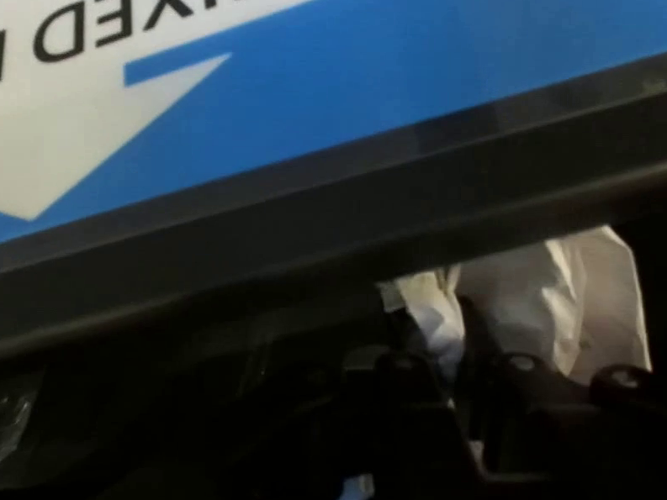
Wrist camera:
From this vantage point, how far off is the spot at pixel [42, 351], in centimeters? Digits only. 13.2
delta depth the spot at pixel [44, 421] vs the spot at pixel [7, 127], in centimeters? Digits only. 18.6
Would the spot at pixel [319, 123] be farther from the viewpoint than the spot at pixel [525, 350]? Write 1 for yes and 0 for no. 0
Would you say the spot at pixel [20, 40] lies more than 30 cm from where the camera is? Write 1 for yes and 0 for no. 0
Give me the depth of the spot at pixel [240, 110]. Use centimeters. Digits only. 13.2
